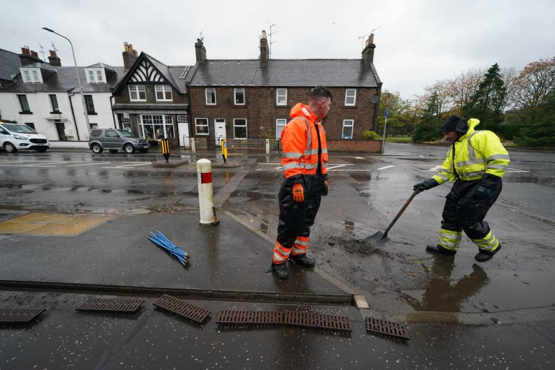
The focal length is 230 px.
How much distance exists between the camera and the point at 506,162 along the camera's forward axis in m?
2.81

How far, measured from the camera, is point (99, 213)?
4.96 meters

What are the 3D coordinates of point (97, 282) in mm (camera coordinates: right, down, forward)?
(-1943, 1051, 2506)

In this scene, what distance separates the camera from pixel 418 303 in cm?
242

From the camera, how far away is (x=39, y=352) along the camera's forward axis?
1749mm

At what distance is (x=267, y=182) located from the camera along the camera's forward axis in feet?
27.2

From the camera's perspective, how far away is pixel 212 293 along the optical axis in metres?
2.43

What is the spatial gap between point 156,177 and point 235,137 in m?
14.9

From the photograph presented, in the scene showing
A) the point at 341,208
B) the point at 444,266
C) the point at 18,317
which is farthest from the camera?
the point at 341,208

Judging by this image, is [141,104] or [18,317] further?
[141,104]

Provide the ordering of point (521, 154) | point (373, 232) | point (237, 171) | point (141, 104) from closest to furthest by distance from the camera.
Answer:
point (373, 232) < point (237, 171) < point (521, 154) < point (141, 104)

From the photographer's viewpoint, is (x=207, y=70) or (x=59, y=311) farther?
(x=207, y=70)

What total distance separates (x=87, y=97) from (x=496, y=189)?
102 feet

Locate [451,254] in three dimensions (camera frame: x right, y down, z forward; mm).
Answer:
(2544, 1012, 3400)

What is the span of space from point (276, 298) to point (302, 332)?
1.57 ft

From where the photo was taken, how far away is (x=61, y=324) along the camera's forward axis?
2.02 m

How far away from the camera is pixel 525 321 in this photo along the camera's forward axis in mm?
2164

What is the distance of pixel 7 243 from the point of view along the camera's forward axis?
3.34 m

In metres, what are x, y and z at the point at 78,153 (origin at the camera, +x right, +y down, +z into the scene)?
(-14.76, -2.33, 17.20)

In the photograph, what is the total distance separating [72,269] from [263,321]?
2.39 m

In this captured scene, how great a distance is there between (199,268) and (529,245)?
16.8ft

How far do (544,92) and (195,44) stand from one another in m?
42.7

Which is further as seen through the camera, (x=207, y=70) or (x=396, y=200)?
(x=207, y=70)
